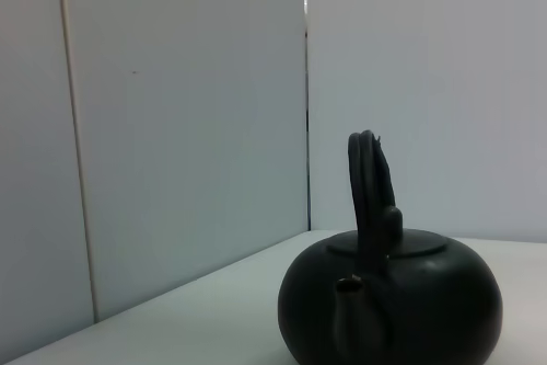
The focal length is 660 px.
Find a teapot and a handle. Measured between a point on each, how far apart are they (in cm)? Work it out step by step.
Teapot: at (391, 320), depth ≈ 36.3 cm
Handle: at (371, 192), depth ≈ 37.1 cm
Difference across the image ≈ 7.1 cm
Depth difference = 37.1 - 36.3 = 0.8 cm
Total distance = √(difference across the image² + depth difference²) = √(7.1² + 0.8²) = 7.1 cm
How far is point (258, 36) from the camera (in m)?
0.748
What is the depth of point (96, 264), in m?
0.580
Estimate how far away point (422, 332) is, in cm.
36.6
